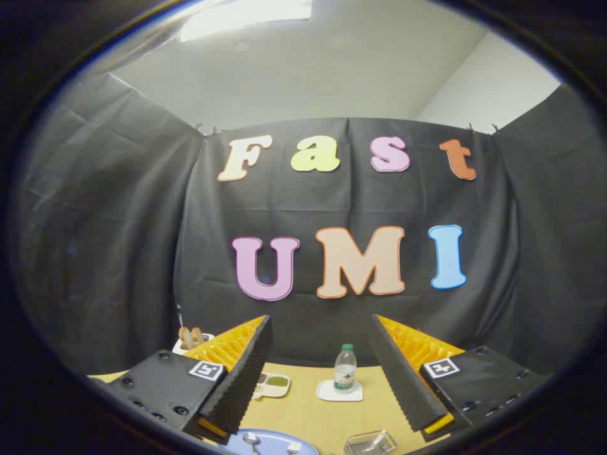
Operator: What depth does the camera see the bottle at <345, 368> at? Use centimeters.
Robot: 41.9 cm
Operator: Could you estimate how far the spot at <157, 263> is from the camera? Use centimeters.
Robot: 81.5 cm
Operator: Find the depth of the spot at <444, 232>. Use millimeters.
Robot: 685 mm
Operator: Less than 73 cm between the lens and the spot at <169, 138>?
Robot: No
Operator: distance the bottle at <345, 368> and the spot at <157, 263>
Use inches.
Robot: 37.2 in
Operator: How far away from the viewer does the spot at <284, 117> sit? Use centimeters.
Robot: 190.4 cm
